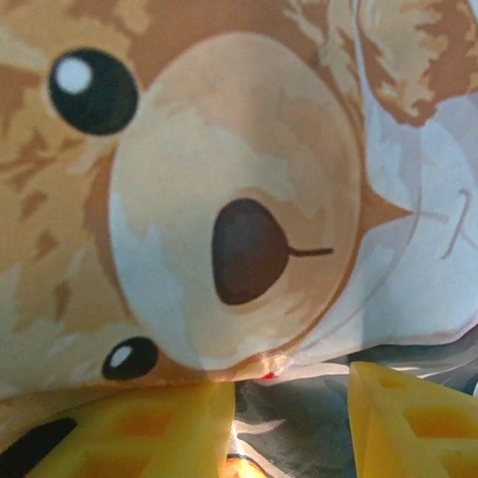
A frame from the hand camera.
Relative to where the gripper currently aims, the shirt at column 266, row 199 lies 0.00 meters to the left and 0.05 meters up.
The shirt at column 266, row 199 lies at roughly 0.06 meters from the camera.
